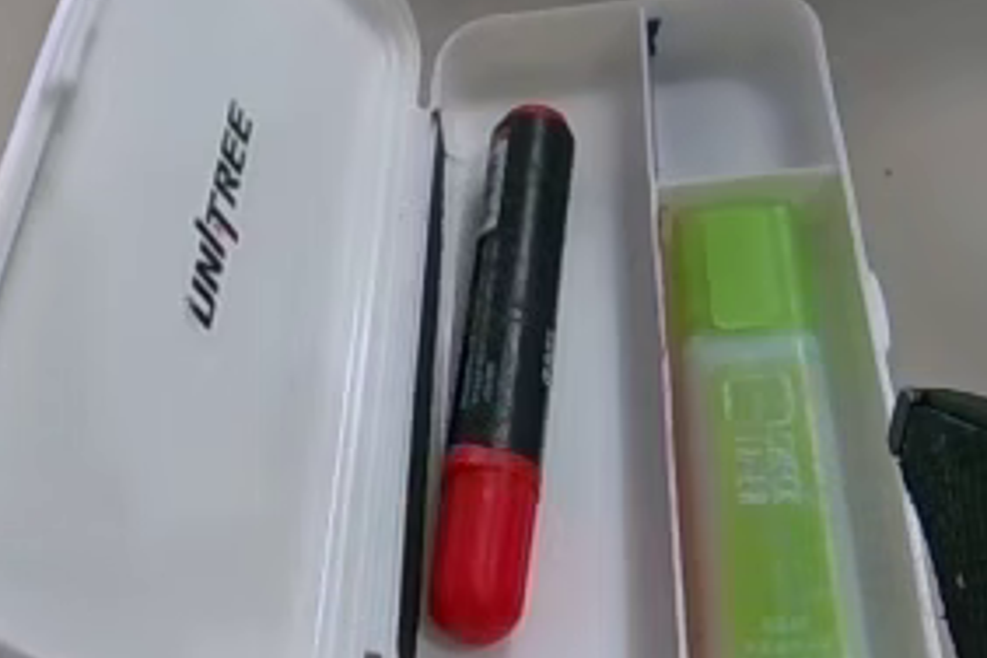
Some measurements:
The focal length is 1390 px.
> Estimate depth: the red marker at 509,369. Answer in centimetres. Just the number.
25.5
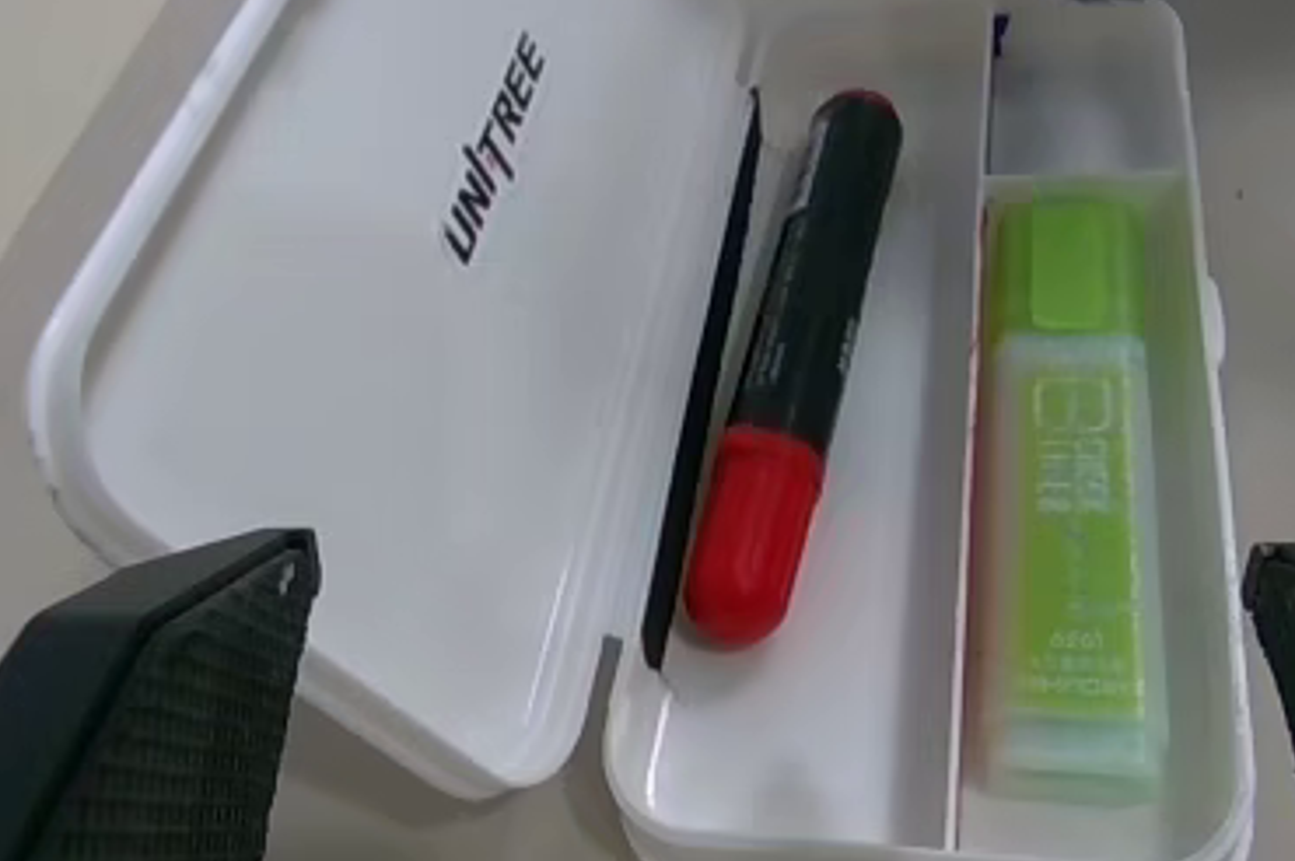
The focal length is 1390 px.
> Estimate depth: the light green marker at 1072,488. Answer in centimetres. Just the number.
21.5
